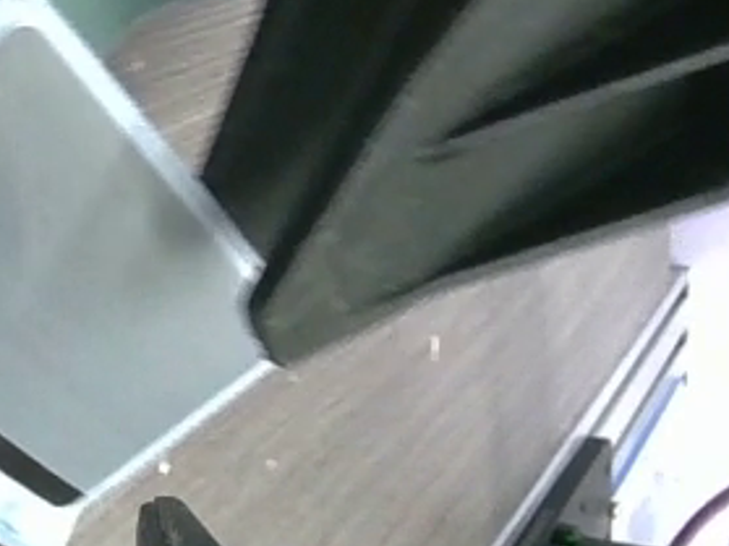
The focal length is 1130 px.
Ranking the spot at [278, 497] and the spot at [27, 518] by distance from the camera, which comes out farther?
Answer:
The spot at [278, 497]
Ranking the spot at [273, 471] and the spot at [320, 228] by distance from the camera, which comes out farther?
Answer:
The spot at [273, 471]
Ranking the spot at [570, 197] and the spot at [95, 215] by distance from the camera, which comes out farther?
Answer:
The spot at [570, 197]
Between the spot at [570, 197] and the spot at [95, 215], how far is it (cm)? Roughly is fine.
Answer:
7 cm
